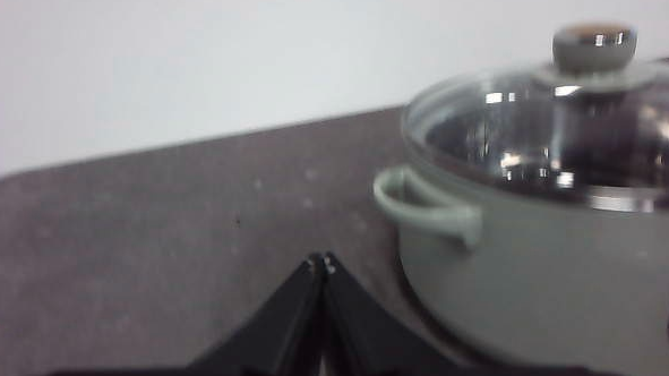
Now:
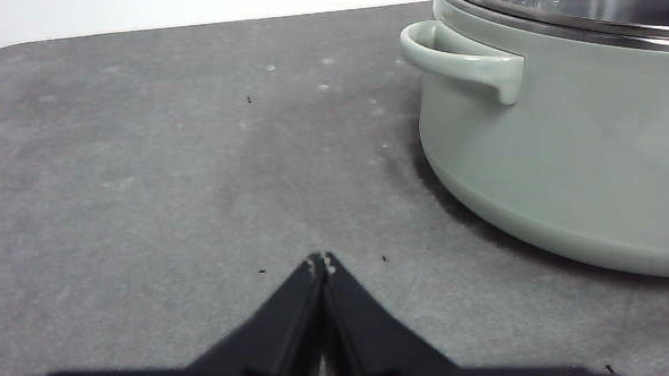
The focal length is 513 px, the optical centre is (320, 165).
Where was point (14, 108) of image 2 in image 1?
[11, 244]
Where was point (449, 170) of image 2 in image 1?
[429, 298]
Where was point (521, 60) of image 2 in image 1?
[479, 212]
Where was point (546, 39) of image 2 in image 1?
[497, 194]
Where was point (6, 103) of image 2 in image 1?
[3, 239]
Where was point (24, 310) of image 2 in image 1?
out of view
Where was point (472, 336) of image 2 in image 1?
out of view
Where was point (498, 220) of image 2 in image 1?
[479, 347]
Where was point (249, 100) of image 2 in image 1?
[238, 222]
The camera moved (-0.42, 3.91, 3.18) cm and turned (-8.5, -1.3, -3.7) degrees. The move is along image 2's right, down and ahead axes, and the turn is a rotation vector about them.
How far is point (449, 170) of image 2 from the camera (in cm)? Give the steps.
Match in image 1: (429, 298)
Lens distortion: small
With the camera's turn undone = (429, 298) rotated by (8.5, 1.3, 3.7) degrees = (432, 227)
Shift in y = 227 - 170 = 57 px
Pixels from centre = 227 - 165 = 62 px
Depth = (focal length · move down - pixels from centre · move ahead) / shift = (513 · 3.91 - 62 · 3.18) / 57 = (2005.83 - 197.16) / 57 = 1808.67 / 57 = 31.7 cm
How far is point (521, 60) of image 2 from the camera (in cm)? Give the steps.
Match in image 1: (479, 212)
Lens distortion: small
With the camera's turn undone = (479, 212) rotated by (8.5, 1.3, 3.7) degrees = (490, 146)
Shift in y = 146 - 60 = 86 px
Pixels from centre = 146 - 165 = -19 px
Depth = (focal length · move down - pixels from centre · move ahead) / shift = (513 · 3.91 - (-19) · 3.18) / 86 = (2005.83 - (-60.42)) / 86 = 2066.25 / 86 = 24.0 cm
